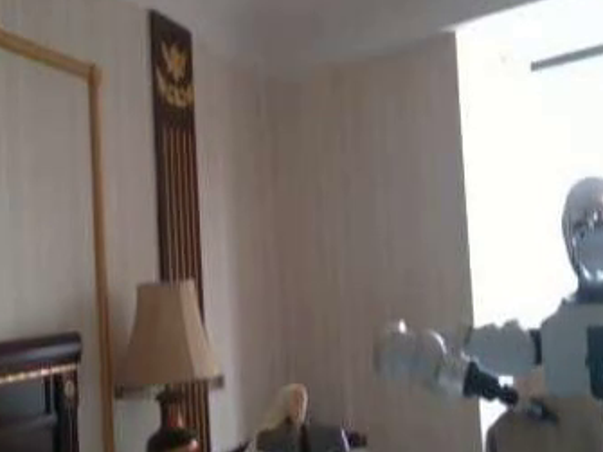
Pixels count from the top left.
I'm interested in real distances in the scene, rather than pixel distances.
1. Determine the distance from the spot at pixel column 315, row 31 to the spot at pixel column 506, row 371.
around 2.33 meters
2. In this image, is the spot at pixel column 247, row 24 over 7 meters away from the camera?
no
3. What's the front-to-back distance from the spot at pixel column 506, row 371 to the spot at pixel column 112, row 402, relative to the camera?
around 0.68 meters
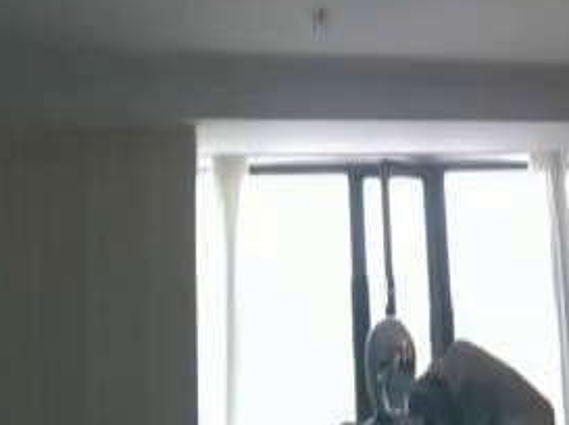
4. Determine the distance from the spot at pixel column 217, row 111 to the spot at pixel column 128, row 67.
around 0.45 meters
5. In this image, is the spot at pixel column 438, row 251 over 3.7 meters away from the camera?
yes
6. What's the front-to-back distance from the spot at pixel column 217, row 111 to the spot at pixel column 253, row 278, relative to the camera?
around 1.19 meters
